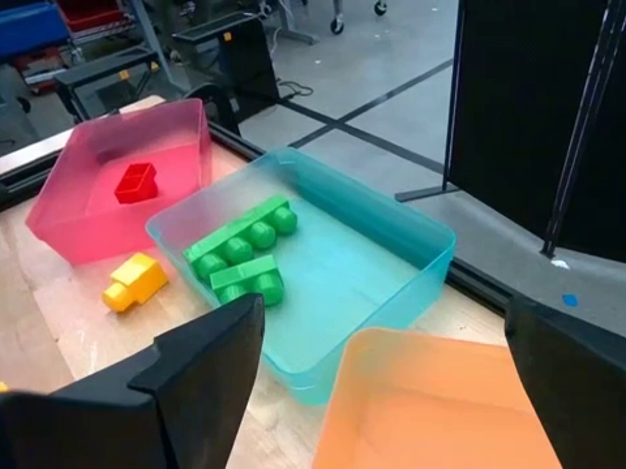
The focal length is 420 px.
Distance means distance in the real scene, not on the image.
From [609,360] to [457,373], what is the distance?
0.247m

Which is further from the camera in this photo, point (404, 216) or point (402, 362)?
point (404, 216)

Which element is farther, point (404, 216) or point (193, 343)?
point (404, 216)

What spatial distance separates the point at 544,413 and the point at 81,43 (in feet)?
14.307

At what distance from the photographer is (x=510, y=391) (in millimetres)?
285

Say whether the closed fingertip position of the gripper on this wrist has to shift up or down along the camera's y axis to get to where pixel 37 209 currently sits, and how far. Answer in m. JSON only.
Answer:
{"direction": "up", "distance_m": 0.047}

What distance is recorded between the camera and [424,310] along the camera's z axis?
1.235 ft

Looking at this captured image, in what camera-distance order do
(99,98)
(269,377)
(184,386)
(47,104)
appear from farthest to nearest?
(47,104), (99,98), (269,377), (184,386)

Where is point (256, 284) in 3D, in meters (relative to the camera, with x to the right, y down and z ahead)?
(-0.052, 0.047, 0.397)

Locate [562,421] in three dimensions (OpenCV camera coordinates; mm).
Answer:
(49, 37, 78)

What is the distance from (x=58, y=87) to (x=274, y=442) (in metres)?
2.323

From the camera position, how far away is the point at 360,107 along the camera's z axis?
254.1 centimetres

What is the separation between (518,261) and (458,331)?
1260 mm

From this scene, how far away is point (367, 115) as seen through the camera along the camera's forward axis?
96.15 inches

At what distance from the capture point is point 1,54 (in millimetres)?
3203

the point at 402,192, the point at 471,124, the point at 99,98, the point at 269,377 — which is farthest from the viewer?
the point at 99,98

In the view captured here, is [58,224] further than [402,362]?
Yes

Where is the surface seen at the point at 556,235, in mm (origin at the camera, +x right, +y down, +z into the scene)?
(850, 2, 1399)

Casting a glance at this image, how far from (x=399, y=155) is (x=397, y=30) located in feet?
6.252

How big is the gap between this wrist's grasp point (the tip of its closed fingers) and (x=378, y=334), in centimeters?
19.4

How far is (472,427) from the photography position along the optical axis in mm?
294

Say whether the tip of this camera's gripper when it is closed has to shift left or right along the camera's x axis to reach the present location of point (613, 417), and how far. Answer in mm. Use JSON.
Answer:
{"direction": "right", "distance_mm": 29}

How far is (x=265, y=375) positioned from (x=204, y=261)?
136 millimetres

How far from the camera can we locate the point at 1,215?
0.619 metres

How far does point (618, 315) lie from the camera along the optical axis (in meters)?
1.226

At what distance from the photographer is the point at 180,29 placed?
10.771ft

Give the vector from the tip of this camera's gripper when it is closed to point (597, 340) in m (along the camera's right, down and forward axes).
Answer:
(0.032, 0.001, -0.035)
